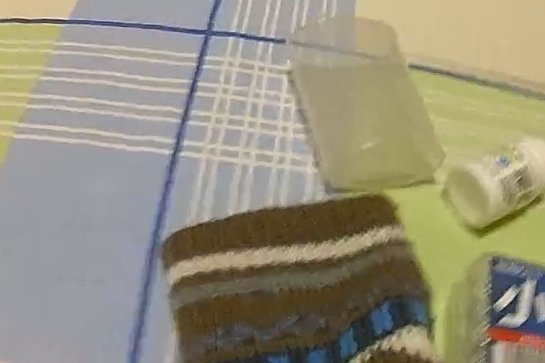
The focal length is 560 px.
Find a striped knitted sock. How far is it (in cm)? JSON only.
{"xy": [303, 310], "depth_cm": 17.3}
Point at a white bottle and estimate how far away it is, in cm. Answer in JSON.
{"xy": [483, 189], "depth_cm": 21.1}
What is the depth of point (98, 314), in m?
0.190
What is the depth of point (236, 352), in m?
0.167
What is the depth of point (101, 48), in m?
0.249
